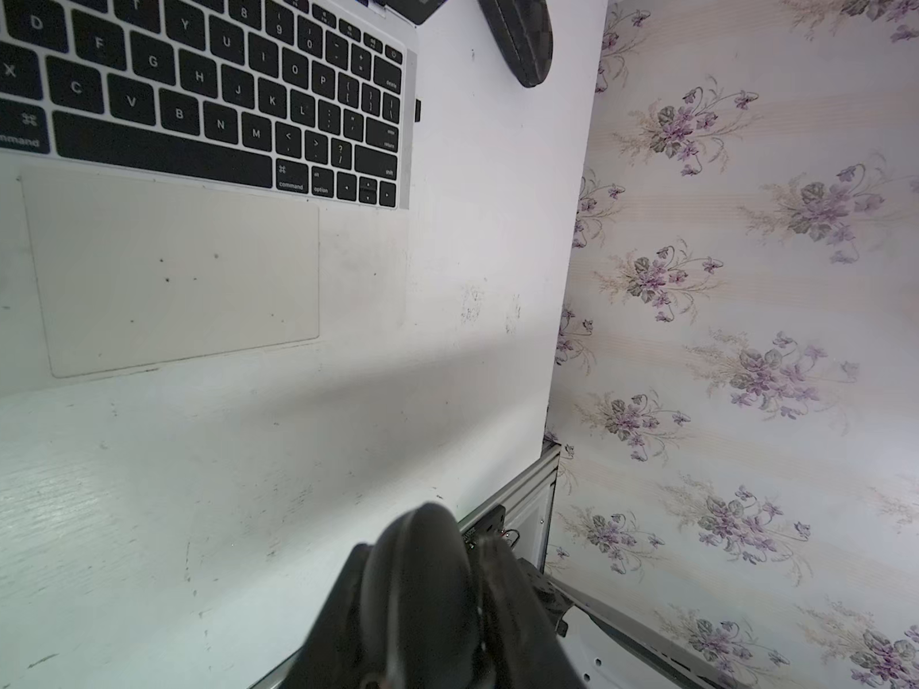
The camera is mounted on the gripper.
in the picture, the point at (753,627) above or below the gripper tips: Below
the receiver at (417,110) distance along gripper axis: 29.1 cm
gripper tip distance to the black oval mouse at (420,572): 1.6 cm
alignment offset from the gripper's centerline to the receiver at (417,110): Left 1.4 cm, up 10.1 cm
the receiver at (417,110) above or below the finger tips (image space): Above
